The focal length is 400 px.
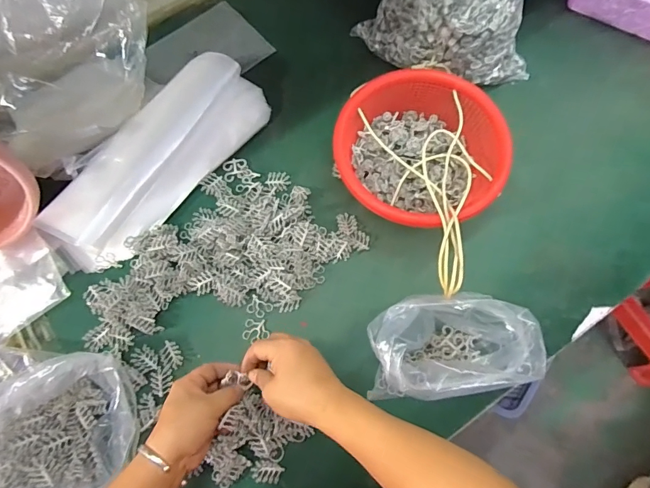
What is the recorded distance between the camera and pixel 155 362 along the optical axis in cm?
52.7

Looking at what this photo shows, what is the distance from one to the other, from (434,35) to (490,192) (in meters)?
0.239

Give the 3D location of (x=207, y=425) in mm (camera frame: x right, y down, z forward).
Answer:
(-116, 179, 399)

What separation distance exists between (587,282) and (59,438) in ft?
2.259

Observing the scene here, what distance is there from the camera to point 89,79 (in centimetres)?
63.9

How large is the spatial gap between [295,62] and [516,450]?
107.7 centimetres

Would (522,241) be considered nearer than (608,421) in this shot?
Yes

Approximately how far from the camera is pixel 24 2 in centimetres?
56.3

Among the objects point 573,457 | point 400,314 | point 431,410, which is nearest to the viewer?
point 400,314

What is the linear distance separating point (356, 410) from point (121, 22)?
24.68 inches

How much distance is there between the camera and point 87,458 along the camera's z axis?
1.544ft

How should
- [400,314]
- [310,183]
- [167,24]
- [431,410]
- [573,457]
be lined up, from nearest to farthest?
[400,314]
[431,410]
[310,183]
[167,24]
[573,457]

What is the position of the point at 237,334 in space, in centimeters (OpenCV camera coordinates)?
(-11.7, 12.1, 54.2)

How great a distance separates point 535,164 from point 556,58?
0.215 m

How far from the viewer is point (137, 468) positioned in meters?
0.362

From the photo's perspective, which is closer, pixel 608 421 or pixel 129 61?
pixel 129 61

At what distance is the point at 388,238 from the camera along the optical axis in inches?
22.57

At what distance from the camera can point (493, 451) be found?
1089 mm

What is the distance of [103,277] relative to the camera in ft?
1.826

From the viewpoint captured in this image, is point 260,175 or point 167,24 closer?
point 260,175

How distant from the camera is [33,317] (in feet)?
1.785

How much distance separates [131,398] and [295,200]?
330 mm

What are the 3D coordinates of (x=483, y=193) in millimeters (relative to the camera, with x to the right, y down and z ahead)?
(202, -64, 515)
